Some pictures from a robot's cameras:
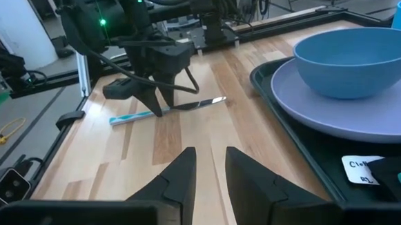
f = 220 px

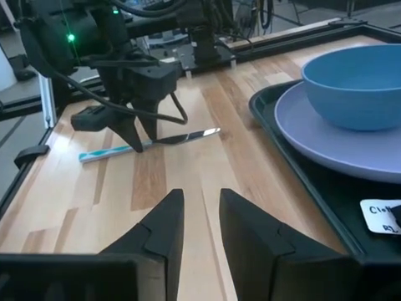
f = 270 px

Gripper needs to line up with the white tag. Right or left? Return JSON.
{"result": "right"}
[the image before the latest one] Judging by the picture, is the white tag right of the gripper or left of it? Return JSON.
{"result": "right"}
